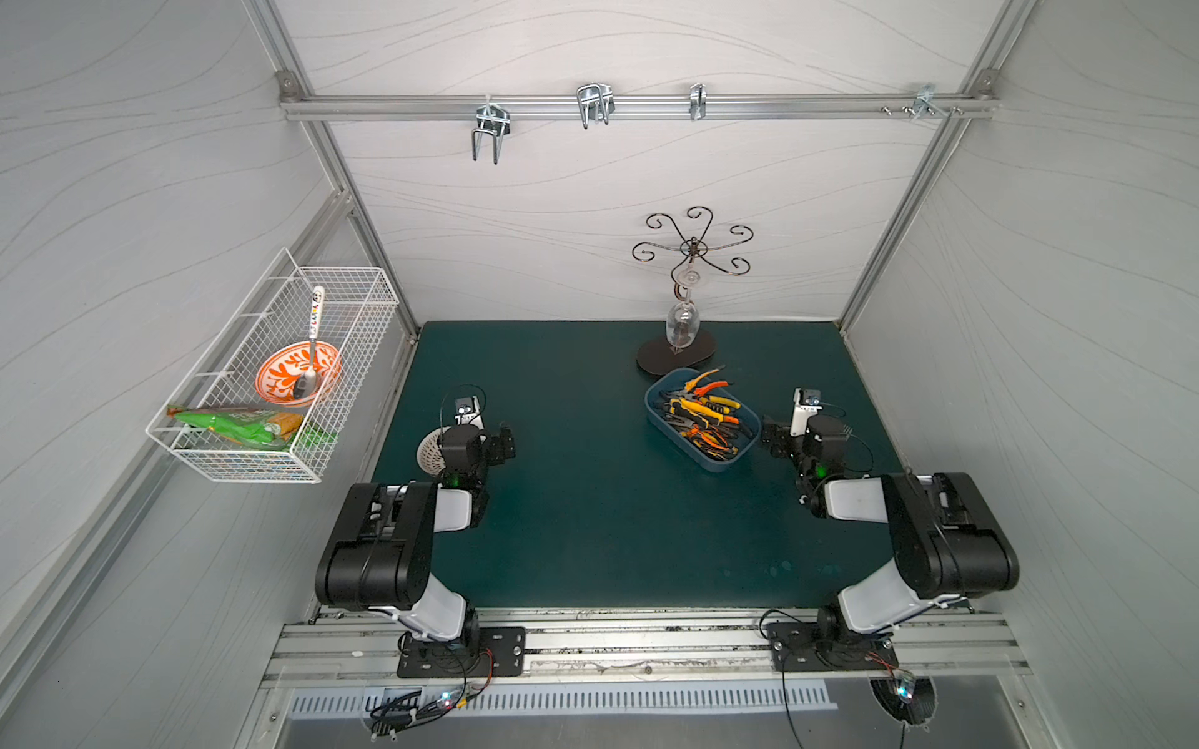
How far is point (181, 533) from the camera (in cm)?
59.0
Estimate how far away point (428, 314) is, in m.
1.252
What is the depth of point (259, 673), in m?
0.729
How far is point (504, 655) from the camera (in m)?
0.744
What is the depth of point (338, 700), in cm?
70.9
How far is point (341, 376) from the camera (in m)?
0.662
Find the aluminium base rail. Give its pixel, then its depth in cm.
(561, 648), 76.3 cm
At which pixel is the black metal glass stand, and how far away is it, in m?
(656, 359), 1.152 m
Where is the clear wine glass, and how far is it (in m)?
(682, 323), 1.009 m
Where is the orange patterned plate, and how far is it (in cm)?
(276, 376), 68.5 cm
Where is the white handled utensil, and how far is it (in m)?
(312, 376), 0.684 m
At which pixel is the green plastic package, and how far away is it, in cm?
(283, 430), 57.0 cm
